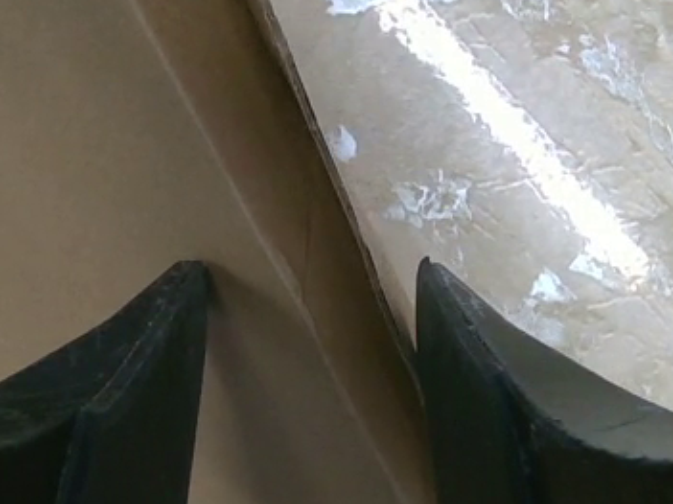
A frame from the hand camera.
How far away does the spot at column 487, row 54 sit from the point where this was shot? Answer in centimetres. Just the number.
22.4
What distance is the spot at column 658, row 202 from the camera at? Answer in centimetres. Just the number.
23.3
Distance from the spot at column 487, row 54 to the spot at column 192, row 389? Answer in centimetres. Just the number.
14.4
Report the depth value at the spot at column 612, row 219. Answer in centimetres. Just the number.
23.4
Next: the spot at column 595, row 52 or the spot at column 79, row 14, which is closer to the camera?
spot at column 79, row 14
